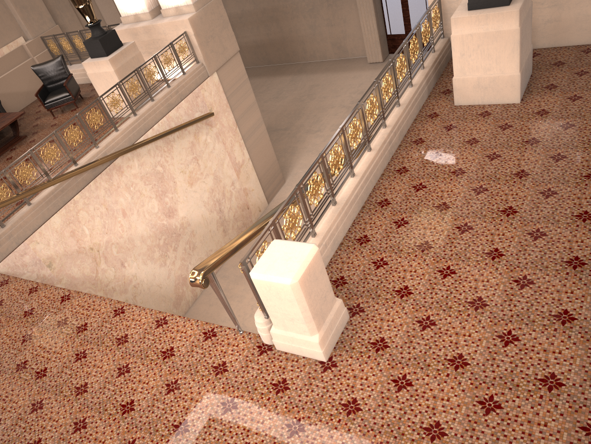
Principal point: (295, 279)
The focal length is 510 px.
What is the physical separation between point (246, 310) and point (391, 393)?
5.62 meters

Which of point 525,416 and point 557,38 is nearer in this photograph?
point 525,416

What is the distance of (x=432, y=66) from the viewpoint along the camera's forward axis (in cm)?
621

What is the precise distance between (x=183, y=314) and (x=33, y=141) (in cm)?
407

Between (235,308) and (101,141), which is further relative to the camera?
(235,308)

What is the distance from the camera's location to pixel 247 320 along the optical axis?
8630 mm

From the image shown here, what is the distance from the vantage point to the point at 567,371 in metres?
3.17

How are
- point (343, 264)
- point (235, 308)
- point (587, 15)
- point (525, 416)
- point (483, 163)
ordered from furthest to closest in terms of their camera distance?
point (235, 308)
point (587, 15)
point (483, 163)
point (343, 264)
point (525, 416)

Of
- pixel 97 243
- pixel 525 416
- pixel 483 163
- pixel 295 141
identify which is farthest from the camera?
pixel 295 141

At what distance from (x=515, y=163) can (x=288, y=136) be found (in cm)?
888

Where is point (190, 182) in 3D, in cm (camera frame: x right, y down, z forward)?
(-183, -170, 884)

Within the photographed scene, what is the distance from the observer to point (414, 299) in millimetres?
3934

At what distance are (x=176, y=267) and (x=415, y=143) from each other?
4.91 meters

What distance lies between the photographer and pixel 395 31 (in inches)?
558

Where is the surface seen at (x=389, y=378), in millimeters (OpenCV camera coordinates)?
(649, 672, 3496)

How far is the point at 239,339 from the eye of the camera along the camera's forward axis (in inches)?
164

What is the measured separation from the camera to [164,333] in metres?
4.47

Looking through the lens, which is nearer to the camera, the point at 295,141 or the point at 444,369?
the point at 444,369

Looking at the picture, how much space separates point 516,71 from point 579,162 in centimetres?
137

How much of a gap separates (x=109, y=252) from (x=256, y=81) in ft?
34.8

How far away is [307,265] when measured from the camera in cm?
336

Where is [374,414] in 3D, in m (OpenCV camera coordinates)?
(0.52, 0.88, 3.33)

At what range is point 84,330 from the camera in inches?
190
